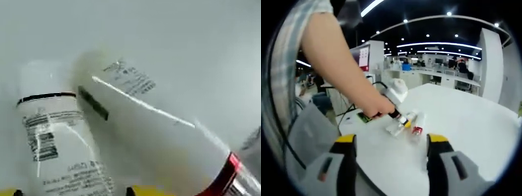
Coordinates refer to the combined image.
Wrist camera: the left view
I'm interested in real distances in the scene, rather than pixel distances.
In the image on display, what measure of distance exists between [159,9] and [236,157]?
0.239 metres

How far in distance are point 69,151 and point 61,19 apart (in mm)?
175

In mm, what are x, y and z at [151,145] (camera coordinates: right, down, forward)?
(13, 27, 118)

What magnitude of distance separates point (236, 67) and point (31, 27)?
256 millimetres

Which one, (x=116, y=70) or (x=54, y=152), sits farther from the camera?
(x=116, y=70)

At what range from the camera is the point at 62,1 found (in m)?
0.250

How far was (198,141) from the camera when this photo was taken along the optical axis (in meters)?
0.118

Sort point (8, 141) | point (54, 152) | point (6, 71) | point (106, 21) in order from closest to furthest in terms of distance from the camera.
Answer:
point (54, 152)
point (8, 141)
point (6, 71)
point (106, 21)

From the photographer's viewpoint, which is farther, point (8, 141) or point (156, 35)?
point (156, 35)

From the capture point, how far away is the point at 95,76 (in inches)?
5.29

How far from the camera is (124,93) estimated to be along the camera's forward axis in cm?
12.9

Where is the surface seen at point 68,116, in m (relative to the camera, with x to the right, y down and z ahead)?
(-0.036, 0.011, 0.117)

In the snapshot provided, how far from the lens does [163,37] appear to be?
0.798ft

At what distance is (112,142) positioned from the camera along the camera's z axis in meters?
0.138

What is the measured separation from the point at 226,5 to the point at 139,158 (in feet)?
1.397

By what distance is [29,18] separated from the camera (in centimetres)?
21.2

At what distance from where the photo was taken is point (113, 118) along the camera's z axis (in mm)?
128

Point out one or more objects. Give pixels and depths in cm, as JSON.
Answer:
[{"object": "barcode tube", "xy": [65, 186], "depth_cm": 9.5}]
